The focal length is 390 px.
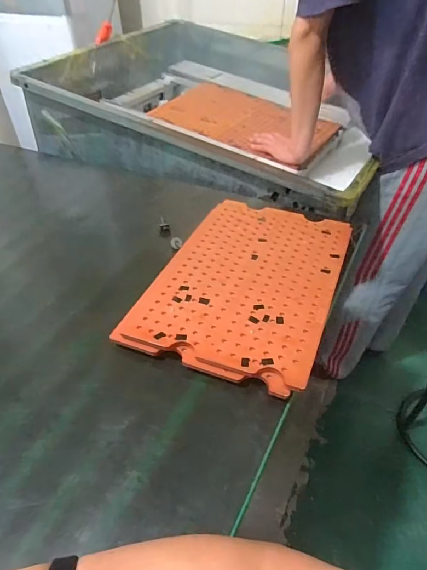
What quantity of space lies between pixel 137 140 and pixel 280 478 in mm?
1006

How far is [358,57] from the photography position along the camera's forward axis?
922 mm

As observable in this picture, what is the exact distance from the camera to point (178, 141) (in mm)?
999

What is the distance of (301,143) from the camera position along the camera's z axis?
105.2cm

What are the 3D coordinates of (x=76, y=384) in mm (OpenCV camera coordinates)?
(-175, 130, 472)

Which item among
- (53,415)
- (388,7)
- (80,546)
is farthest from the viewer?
(388,7)

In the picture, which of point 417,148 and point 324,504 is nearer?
point 417,148

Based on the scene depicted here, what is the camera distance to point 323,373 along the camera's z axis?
129.8 cm

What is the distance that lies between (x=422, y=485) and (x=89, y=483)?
107.8 centimetres

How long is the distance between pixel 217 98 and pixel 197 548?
1.34 metres

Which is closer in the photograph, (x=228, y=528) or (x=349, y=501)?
(x=228, y=528)

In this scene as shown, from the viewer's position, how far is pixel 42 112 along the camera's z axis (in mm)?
1146

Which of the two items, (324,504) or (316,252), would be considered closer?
(316,252)

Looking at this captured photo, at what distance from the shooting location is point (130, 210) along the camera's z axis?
2.696 feet

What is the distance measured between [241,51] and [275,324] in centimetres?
130.0

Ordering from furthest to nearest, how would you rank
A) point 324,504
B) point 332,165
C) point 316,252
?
point 332,165 > point 324,504 > point 316,252

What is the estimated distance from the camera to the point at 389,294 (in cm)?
109.8

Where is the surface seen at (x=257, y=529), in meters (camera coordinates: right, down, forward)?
(0.117, 0.659, 0.944)

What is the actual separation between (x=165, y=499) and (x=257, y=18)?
5.729 feet

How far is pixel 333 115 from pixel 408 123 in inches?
20.67

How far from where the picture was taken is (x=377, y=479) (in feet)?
3.58

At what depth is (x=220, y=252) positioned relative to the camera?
25.70 inches

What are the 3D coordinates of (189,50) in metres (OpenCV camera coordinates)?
(-0.095, -0.844, 1.624)
